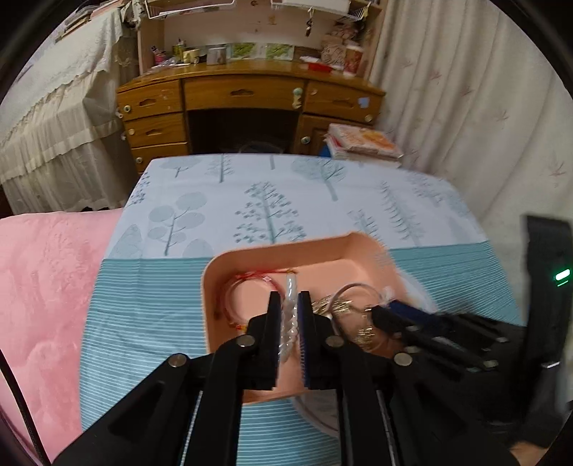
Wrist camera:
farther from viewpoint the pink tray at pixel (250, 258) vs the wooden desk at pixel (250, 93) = the wooden desk
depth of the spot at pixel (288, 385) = 158 mm
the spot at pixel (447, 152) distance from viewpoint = 497 mm
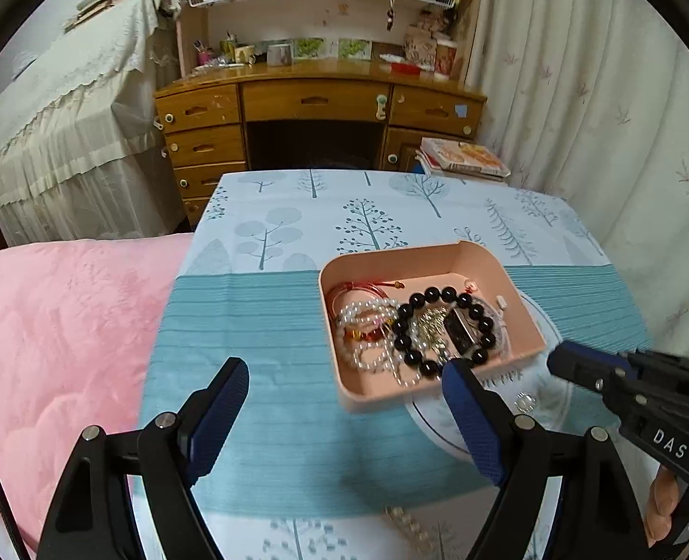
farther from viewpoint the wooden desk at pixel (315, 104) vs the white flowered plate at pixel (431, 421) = the wooden desk
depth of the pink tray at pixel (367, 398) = 173 mm
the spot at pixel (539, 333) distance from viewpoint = 204 mm
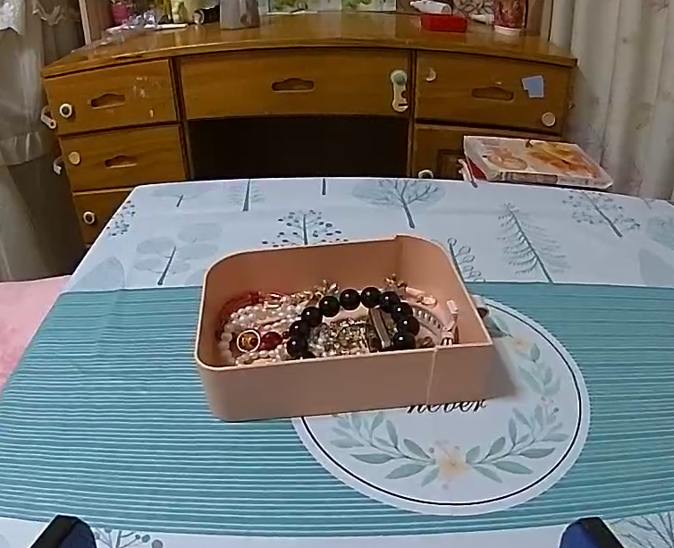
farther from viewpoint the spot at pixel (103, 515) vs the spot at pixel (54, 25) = the spot at pixel (54, 25)
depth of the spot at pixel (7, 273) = 1290 mm
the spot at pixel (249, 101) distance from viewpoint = 1149 mm
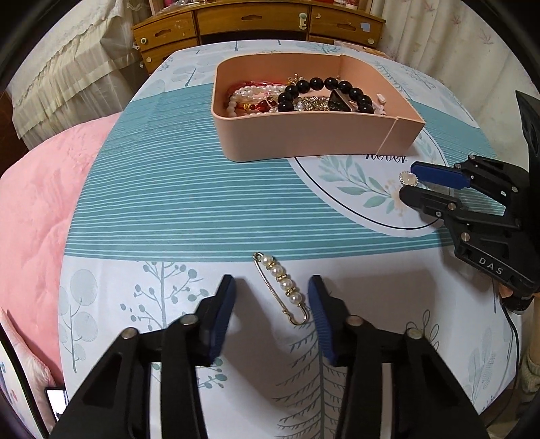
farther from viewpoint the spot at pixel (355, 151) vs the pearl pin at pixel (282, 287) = the spot at pixel (355, 151)
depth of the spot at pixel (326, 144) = 154 mm
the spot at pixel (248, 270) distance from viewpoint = 132 mm
